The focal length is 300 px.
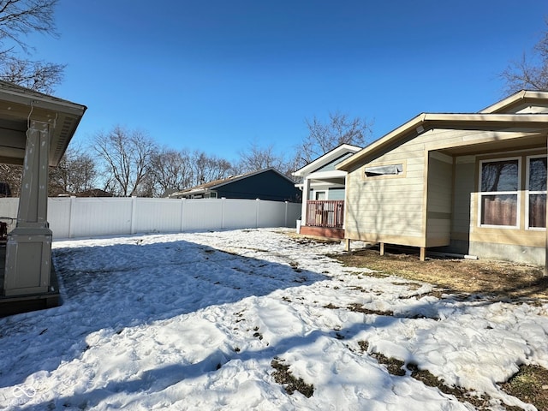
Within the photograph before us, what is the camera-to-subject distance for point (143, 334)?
3129 mm

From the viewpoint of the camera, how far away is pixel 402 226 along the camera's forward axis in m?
7.59

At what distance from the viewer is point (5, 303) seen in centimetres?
355

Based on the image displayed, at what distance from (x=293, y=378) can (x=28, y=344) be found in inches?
103

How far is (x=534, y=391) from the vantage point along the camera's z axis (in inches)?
83.7

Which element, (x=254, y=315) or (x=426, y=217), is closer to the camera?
(x=254, y=315)

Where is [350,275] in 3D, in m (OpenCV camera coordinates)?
(1.48, 1.35, 5.72)

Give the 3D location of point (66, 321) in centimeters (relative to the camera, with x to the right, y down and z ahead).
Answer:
(-242, 135, 345)

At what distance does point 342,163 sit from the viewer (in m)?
9.23

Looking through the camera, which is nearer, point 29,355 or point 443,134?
point 29,355

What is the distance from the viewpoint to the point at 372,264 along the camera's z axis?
22.6ft

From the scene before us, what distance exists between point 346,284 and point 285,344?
7.98ft

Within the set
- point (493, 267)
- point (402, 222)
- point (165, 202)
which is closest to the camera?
point (493, 267)

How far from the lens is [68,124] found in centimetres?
460

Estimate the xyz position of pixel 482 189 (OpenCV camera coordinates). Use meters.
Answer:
(5.13, -0.39, 7.29)

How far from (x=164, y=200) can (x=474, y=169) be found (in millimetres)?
12111

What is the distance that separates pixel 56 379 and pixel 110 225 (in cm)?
1128

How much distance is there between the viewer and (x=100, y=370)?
8.03 ft

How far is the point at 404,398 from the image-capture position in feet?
6.68

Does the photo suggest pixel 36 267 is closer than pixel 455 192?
Yes

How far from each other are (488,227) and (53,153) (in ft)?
33.7

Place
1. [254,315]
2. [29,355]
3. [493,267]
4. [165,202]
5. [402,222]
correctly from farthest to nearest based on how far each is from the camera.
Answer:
[165,202] > [402,222] > [493,267] > [254,315] > [29,355]

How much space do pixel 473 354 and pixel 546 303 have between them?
2.29m
